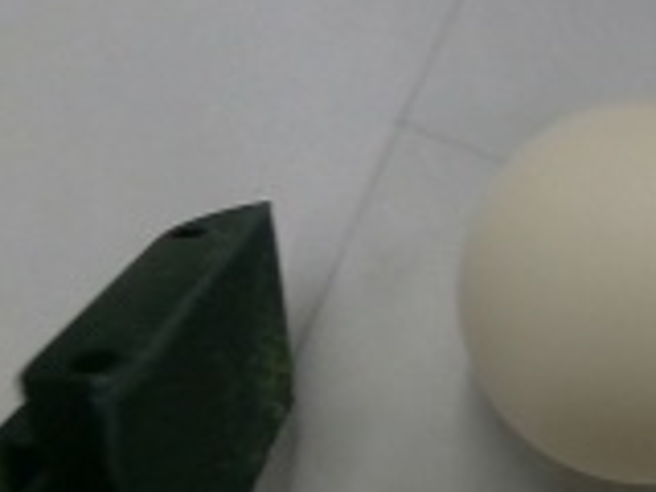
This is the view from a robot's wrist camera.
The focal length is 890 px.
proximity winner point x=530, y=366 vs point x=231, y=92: point x=530, y=366
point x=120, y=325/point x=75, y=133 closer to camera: point x=120, y=325
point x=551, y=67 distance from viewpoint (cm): 13
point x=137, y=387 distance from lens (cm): 7
